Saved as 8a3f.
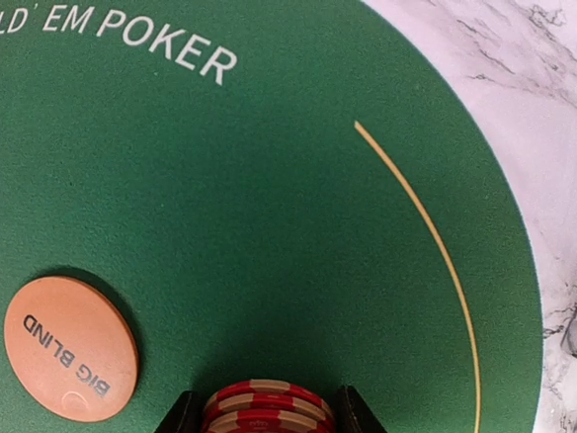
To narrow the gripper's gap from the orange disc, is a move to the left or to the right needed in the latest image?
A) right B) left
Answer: B
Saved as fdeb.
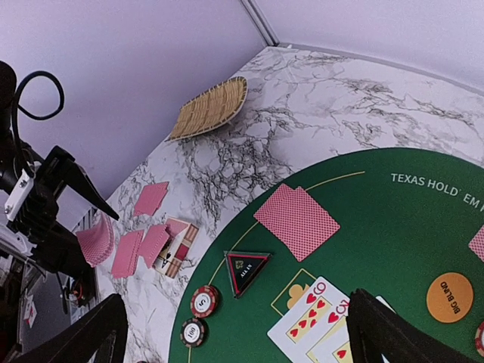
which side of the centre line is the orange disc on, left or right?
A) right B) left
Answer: A
